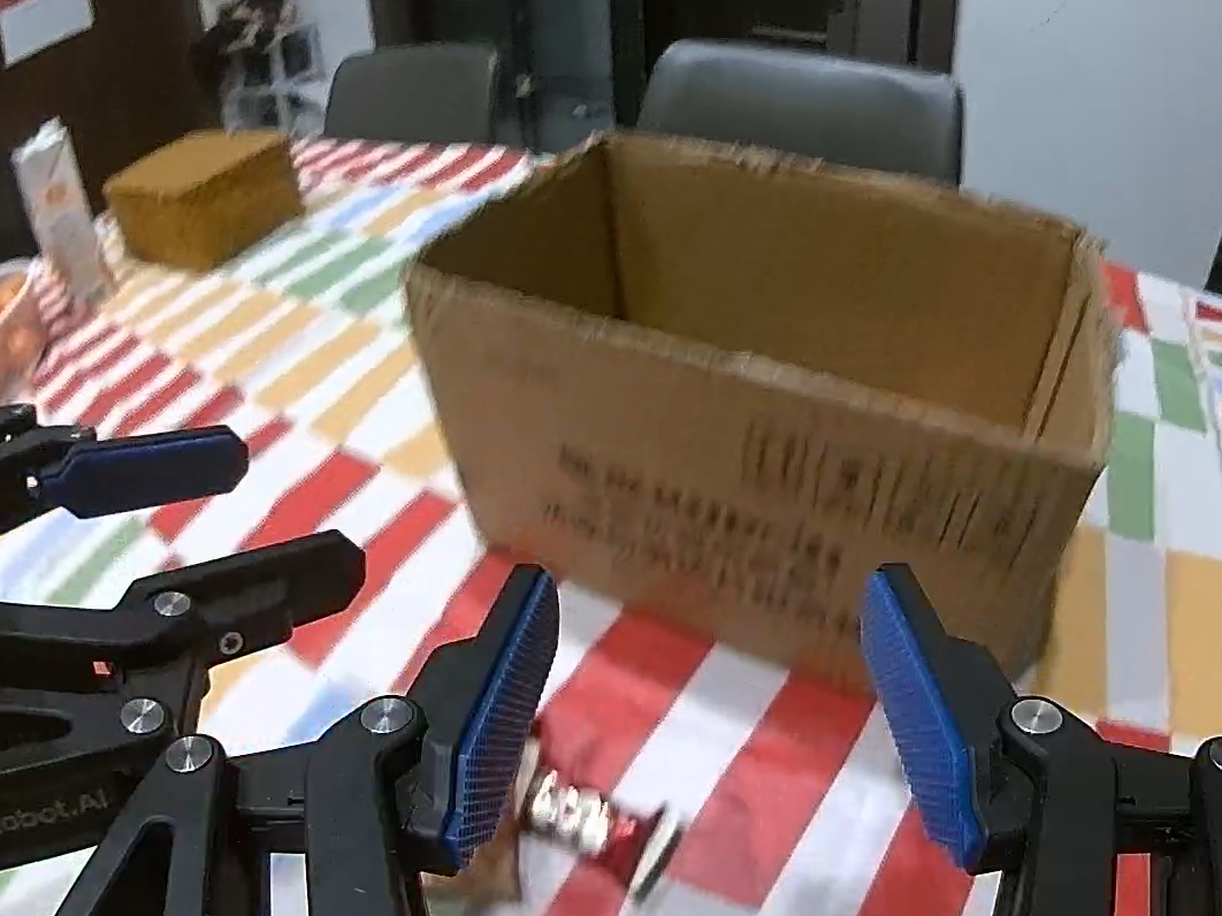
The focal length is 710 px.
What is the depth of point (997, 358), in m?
0.307
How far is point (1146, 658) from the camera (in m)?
0.262
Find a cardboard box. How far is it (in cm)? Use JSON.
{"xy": [722, 381], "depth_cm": 18.9}
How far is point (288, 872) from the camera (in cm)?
18.8
